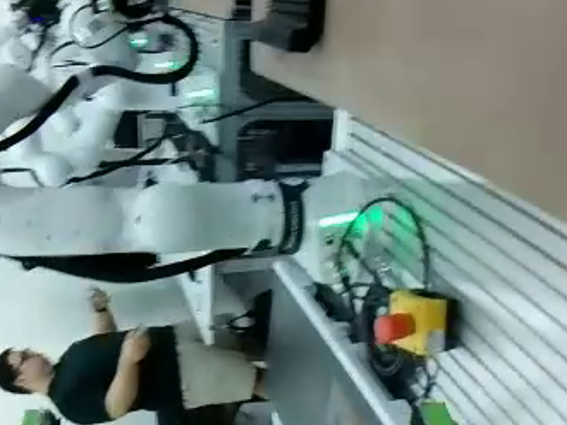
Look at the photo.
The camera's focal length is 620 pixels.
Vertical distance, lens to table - 34.0 cm
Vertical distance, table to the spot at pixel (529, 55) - 0.0 cm
